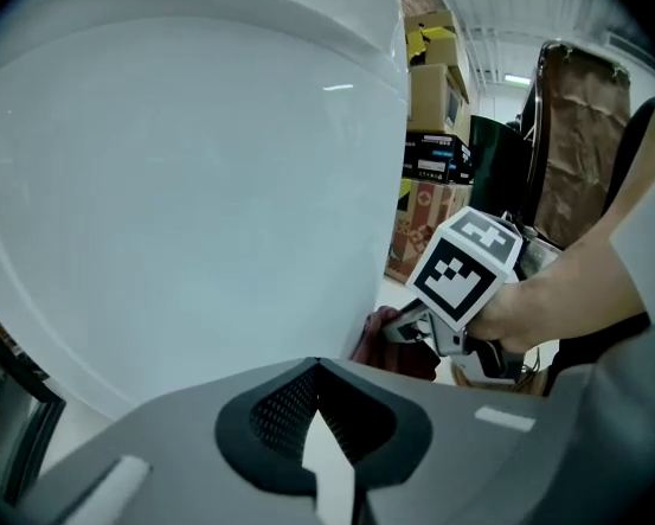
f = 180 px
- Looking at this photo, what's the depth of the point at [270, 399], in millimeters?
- about 60 millimeters
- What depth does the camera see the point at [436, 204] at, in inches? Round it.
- about 16 inches
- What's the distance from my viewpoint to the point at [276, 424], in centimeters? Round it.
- about 6 centimeters
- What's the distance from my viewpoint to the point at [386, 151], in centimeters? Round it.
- about 15 centimeters
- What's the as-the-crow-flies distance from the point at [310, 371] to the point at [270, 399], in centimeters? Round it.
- about 3 centimeters
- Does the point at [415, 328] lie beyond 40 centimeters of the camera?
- no
